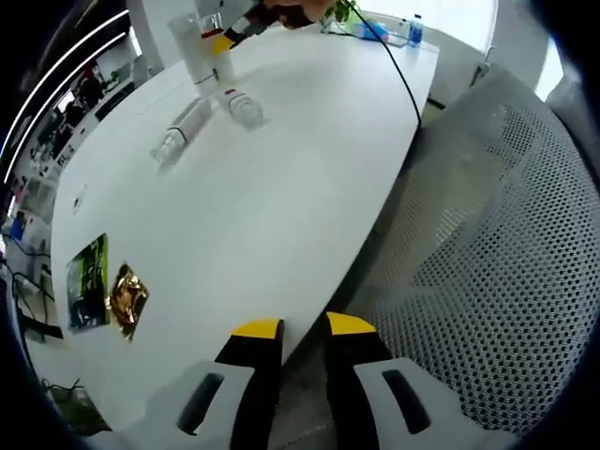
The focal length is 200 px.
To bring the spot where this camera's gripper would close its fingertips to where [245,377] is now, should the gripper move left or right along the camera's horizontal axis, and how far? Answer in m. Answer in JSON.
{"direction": "left", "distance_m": 0.018}

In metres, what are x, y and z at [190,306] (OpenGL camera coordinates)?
(-0.090, -0.064, -0.131)

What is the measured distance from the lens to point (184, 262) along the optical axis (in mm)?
148

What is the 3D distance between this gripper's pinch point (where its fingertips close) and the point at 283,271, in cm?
2.7

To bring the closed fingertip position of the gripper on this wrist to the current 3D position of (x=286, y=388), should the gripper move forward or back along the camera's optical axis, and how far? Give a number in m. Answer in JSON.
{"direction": "back", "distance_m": 0.020}

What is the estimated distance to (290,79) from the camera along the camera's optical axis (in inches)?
11.44

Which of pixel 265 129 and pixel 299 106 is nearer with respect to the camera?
pixel 265 129

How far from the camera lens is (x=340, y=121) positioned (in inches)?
8.58

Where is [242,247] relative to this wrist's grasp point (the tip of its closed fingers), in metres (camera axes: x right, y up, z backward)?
(-0.046, 0.033, -0.028)

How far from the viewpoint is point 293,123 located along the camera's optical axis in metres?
0.219

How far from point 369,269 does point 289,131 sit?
0.560ft

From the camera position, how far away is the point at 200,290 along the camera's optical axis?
137mm

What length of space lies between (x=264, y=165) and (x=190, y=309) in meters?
0.149

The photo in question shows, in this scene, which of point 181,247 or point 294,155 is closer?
point 181,247

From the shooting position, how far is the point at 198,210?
0.557 feet

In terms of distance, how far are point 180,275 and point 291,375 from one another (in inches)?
4.68

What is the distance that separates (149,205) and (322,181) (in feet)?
0.641

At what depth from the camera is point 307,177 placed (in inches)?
7.05

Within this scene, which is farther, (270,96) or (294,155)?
(270,96)

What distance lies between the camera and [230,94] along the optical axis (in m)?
0.217

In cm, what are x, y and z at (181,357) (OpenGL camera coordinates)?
(-9.8, -10.7, -11.1)

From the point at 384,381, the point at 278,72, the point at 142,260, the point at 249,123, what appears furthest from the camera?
the point at 278,72

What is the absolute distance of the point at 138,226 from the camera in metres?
0.167

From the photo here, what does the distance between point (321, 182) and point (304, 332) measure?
12.5cm

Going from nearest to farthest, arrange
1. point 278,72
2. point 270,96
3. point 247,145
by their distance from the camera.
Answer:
point 247,145 → point 270,96 → point 278,72

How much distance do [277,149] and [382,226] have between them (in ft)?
0.427

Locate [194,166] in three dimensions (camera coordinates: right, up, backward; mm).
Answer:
(-125, 68, -198)
